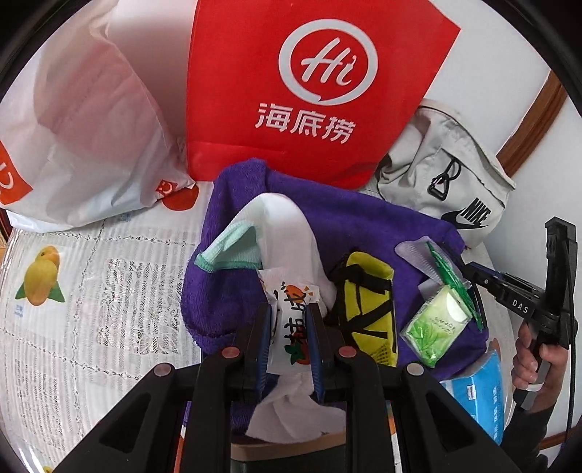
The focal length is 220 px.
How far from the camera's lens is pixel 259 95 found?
0.154 m

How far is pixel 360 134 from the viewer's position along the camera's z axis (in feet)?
0.651

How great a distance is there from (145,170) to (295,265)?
16.2 cm

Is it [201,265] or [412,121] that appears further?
[412,121]

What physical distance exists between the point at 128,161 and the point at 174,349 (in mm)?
156

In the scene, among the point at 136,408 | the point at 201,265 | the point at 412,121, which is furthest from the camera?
the point at 412,121

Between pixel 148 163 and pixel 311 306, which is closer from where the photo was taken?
pixel 311 306

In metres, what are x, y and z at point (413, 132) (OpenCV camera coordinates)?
(0.167, -0.160, 0.231)

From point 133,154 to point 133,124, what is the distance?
2.7 centimetres

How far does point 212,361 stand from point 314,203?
0.636 ft

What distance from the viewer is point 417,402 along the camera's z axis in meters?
0.048

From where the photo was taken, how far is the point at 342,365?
7.1cm

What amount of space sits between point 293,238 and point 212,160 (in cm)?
13.2

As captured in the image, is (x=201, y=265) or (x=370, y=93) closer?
(x=201, y=265)

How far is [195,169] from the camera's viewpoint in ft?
0.710

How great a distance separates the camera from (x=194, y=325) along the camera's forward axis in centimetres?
12.4

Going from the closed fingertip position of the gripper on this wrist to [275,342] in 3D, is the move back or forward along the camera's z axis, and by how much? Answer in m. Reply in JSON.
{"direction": "back", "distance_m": 0.019}

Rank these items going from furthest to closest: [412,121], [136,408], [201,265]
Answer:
[412,121] > [201,265] > [136,408]

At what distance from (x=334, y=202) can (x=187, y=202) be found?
0.155 metres

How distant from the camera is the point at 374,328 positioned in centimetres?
17.5

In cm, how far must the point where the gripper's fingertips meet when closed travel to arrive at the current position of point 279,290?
1.5

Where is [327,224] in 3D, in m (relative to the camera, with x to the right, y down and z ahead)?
(0.044, -0.031, 0.240)

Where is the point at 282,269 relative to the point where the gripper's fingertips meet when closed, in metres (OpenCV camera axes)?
(-0.003, -0.025, 0.003)

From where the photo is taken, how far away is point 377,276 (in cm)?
19.4

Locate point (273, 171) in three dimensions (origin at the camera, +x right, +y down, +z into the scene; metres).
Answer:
(-0.013, -0.081, 0.211)

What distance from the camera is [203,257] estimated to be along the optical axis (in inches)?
5.24

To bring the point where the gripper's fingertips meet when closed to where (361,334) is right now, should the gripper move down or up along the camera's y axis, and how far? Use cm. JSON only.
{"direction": "down", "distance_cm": 2.8}
